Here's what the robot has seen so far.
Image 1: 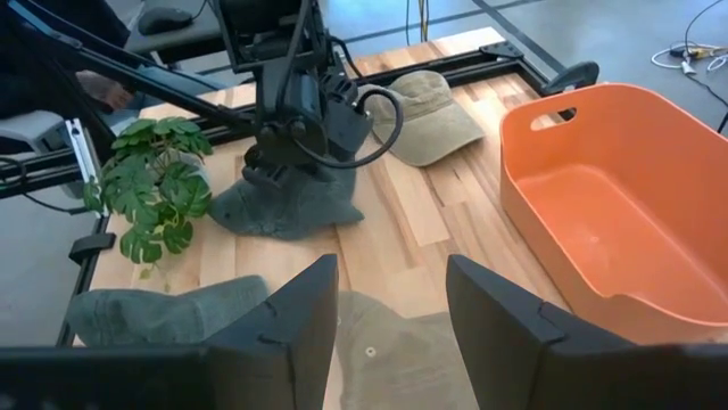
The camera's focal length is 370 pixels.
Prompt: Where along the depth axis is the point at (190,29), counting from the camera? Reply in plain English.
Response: The depth of the point at (190,29) is 83.3 cm.

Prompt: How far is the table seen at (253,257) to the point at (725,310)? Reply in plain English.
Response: The distance from the table seen at (253,257) to the point at (725,310) is 51.6 cm.

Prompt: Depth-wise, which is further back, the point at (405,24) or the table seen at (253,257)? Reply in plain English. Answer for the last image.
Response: Between the point at (405,24) and the table seen at (253,257), the greater distance from the camera belongs to the point at (405,24).

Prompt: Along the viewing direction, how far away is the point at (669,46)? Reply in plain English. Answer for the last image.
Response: The distance from the camera to the point at (669,46) is 218.0 cm.

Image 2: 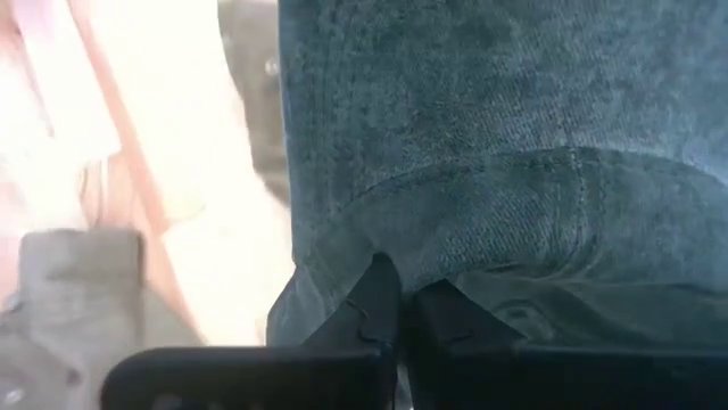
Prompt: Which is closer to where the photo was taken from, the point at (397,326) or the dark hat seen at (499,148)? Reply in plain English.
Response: Between the dark hat seen at (499,148) and the point at (397,326), the nearer to the camera turns out to be the point at (397,326).

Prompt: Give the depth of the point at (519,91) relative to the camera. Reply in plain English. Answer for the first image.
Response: The point at (519,91) has a depth from the camera of 63.6 cm.

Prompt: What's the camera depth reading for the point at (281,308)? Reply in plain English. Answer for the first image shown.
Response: The scene depth at the point at (281,308) is 7.0 cm.

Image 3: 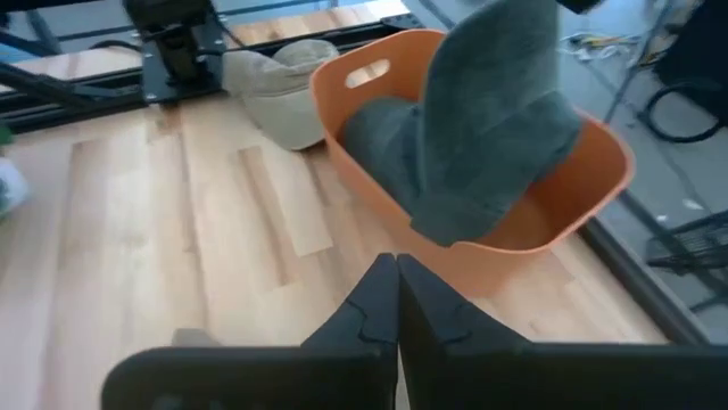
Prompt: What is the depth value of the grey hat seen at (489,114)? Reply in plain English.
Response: The scene depth at the grey hat seen at (489,114) is 26.1 cm.

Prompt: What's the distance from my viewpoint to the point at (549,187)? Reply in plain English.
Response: The distance between the lens and the point at (549,187) is 38.8 cm.

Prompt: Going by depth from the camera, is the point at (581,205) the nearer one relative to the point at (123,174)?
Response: yes

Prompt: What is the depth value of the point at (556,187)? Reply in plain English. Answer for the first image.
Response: The point at (556,187) has a depth from the camera of 48.9 cm.

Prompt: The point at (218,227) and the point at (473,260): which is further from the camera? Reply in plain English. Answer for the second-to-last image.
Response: Between the point at (218,227) and the point at (473,260), the greater distance from the camera belongs to the point at (218,227).

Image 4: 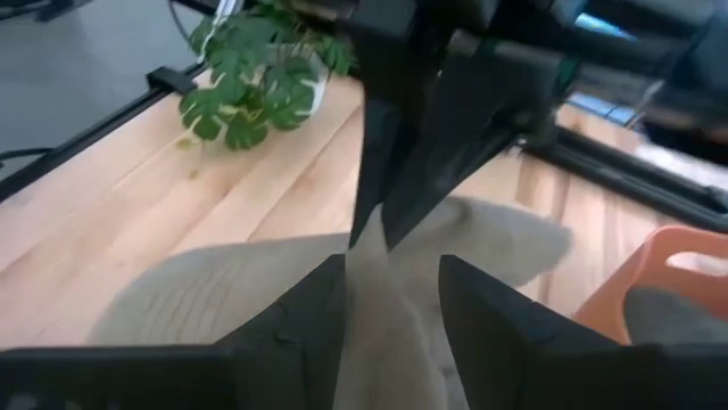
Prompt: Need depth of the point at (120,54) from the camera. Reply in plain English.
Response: From where the picture was taken, the point at (120,54) is about 167.9 cm away.

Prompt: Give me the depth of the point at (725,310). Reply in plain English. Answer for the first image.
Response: Relative to the camera, the point at (725,310) sits at a depth of 36.4 cm.

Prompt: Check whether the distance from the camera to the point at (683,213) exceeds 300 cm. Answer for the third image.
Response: no

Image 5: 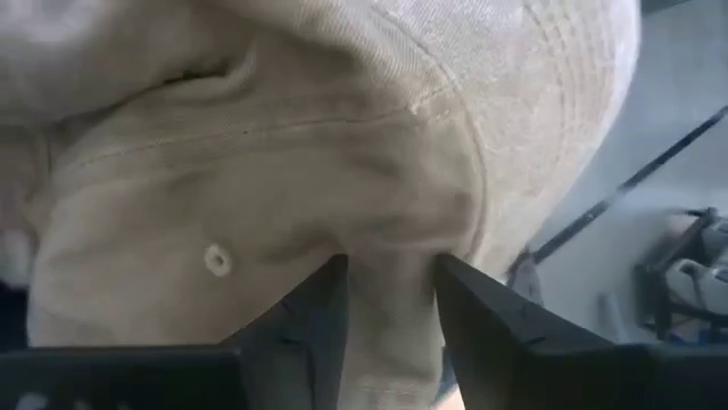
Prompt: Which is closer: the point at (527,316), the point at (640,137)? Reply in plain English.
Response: Measured from the camera, the closer of the point at (527,316) and the point at (640,137) is the point at (527,316).

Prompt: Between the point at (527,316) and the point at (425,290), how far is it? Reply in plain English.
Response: In the real scene, the point at (425,290) and the point at (527,316) are separated by 3.8 cm, point to point.

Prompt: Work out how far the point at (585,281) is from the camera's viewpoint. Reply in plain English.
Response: From where the picture was taken, the point at (585,281) is about 183.6 cm away.

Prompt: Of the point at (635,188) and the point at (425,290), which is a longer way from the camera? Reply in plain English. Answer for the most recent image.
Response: Between the point at (635,188) and the point at (425,290), the more distant from the lens is the point at (635,188).

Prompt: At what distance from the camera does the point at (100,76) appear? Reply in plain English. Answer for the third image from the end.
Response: Measured from the camera, the point at (100,76) is 53.0 cm away.

